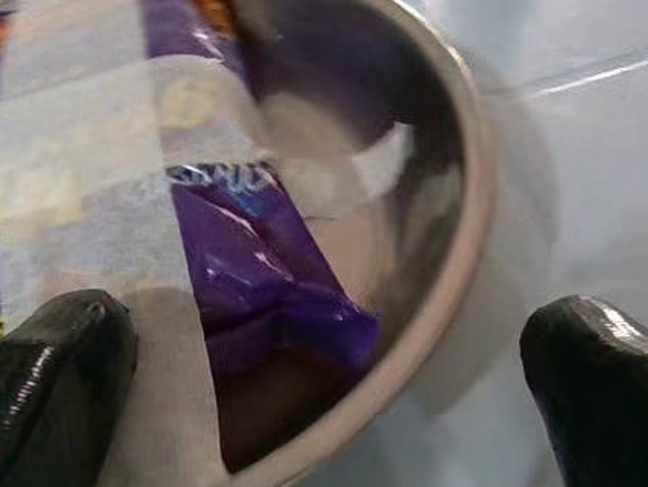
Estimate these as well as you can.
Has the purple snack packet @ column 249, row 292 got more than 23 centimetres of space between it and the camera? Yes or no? no
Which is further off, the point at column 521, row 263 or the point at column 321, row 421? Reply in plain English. Between the point at column 521, row 263 and the point at column 321, row 421, the greater distance from the camera belongs to the point at column 521, row 263.
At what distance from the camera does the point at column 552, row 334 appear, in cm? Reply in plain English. The distance between the lens and the point at column 552, row 334 is 9.1 centimetres.
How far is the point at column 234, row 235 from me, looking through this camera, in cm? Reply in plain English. From the lens, the point at column 234, row 235 is about 11.4 centimetres away.
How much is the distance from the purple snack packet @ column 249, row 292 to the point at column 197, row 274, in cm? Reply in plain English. From the purple snack packet @ column 249, row 292 to the point at column 197, row 274 it is 1.0 centimetres.
